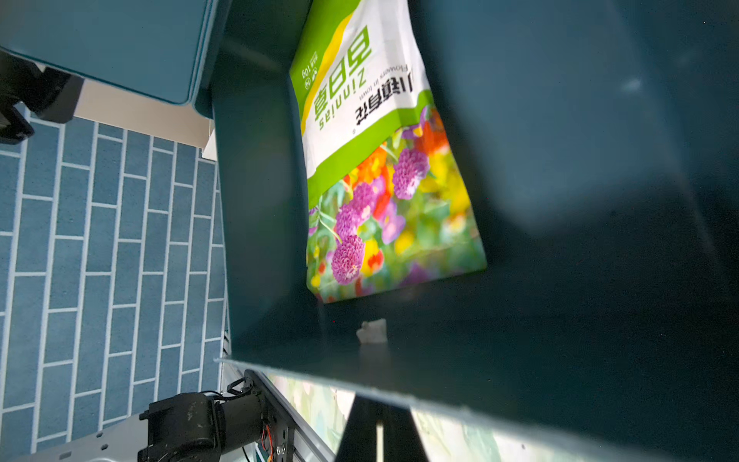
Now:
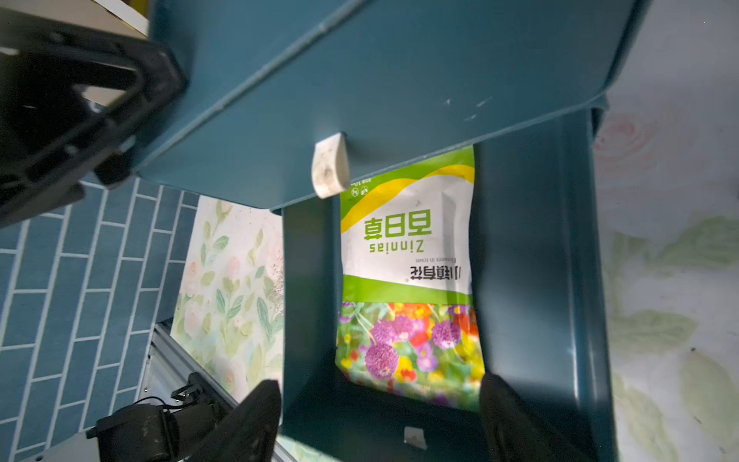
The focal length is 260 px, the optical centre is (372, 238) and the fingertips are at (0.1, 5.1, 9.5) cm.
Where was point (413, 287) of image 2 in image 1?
[361, 134]
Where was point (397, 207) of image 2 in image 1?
[338, 58]
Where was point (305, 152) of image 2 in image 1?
out of view
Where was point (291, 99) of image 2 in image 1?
out of view
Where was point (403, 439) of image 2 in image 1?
[358, 337]
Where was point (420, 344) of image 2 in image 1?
[383, 210]
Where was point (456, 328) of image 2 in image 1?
[420, 156]
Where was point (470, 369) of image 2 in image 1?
[447, 205]
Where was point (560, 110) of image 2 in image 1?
out of view
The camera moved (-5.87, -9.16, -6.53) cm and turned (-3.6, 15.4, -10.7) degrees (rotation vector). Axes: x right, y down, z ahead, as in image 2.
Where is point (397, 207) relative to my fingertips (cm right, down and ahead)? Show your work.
In image 1: (338, 58)
Lens distortion: small
Corrected for the turn = (338, 58) rotated by (3.6, -15.4, 10.7) degrees = (300, 11)
Disparity in y = 11 - 207 = -196 px
Pixels from centre = 11 - 238 = -227 px
Depth = (focal length * move down - pixels from centre * move ahead) / disparity = (260 * (-9.16) - (-227) * (-6.53)) / (-196) = (-2381.6 - 1482.31) / (-196) = -3863.91 / (-196) = 19.7 cm
Right of the camera = (x - centre x) * depth / focal length = (397 - 372) * 19.7 / 260 = 1.9 cm
Down from the camera = (y - centre y) * depth / focal length = (207 - 238) * 19.7 / 260 = -2.3 cm
From the fingertips = (right, down, depth) - fingertips = (1.9, -2.3, 19.7) - (0.1, 5.1, 9.5) = (1.8, -7.4, 10.2) cm
Between the fingers? no
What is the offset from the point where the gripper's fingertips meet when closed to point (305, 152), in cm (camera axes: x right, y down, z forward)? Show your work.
In image 1: out of view, so can't triangulate
Depth by eye ~ 11.3 cm
Right of the camera ~ -2.9 cm
Down from the camera ~ -3.5 cm
From the fingertips = (right, down, depth) - fingertips = (-2.9, -3.5, 11.3) - (0.1, 5.1, 9.5) = (-3.0, -8.6, 1.8) cm
Between the fingers? no
